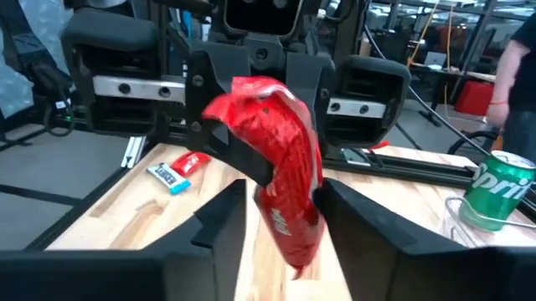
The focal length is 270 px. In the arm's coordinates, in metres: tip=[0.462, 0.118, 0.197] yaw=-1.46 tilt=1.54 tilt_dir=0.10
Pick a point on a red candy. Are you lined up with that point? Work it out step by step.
Red candy: at (280, 145)
Spot straight below the gripper: below the image
Error right in the image ≈ -0.010 m
Error up in the image ≈ -0.017 m (measured in the arm's xy plane; from this camera angle, the point appears above the landing spot)
Image right, in the arm's axes = (cos(yaw), sin(yaw)) = (cos(-1.46), sin(-1.46)) = (0.111, -0.994)
Image up, in the arm's axes = (-sin(yaw), cos(yaw)) = (0.994, 0.111)
Move = error right * image right + error up * image up = -0.010 * (0.111, -0.994) + (-0.017) * (0.994, 0.111) = (-0.018, 0.008) m
New position = tip + move = (0.462, 0.118) + (-0.018, 0.008) = (0.444, 0.126) m
Distance to move = sqrt((-0.018)^2 + 0.008^2) = 0.01970 m
Lined up (within 0.02 m)? 0.01970 < 0.02, so yes
